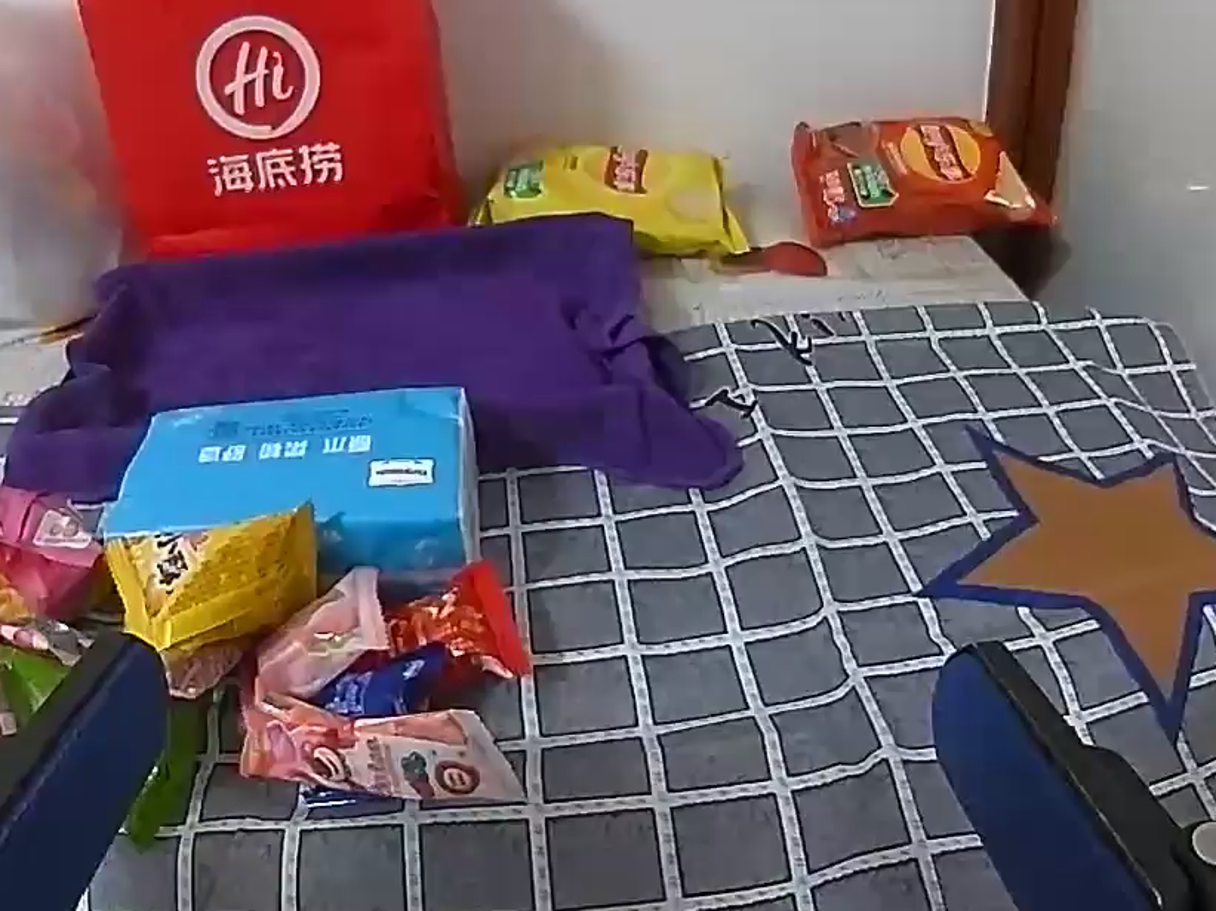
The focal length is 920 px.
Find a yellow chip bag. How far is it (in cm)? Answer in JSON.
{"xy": [668, 193], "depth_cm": 62.8}
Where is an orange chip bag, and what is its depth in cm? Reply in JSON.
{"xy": [899, 174], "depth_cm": 63.5}
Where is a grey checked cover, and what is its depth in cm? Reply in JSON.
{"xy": [735, 895], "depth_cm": 26.0}
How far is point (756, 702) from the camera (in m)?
0.327
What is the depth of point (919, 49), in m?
0.675
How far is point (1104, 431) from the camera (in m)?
0.434
